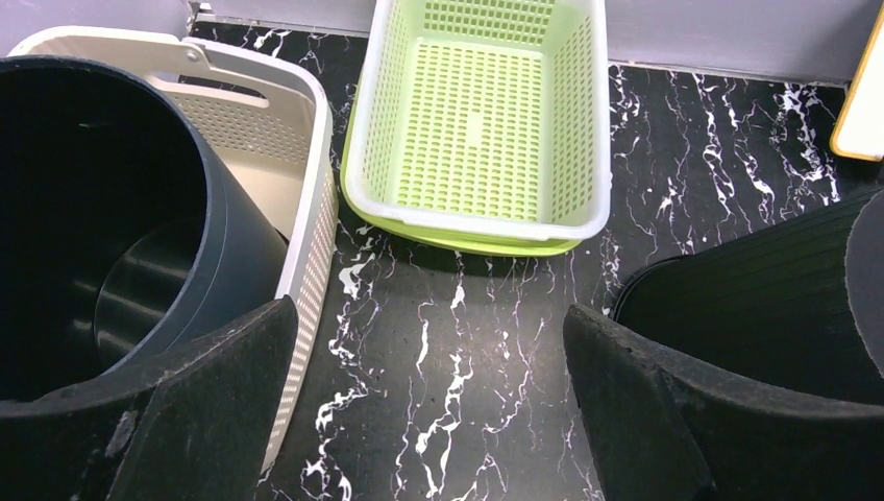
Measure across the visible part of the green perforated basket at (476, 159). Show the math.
Physical span ~ 26.9 cm
Edges: (351, 124), (608, 124)
Apparent span = 608 - 351 = 257 px
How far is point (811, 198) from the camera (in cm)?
59.1
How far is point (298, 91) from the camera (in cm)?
38.9
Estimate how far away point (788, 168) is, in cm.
60.3
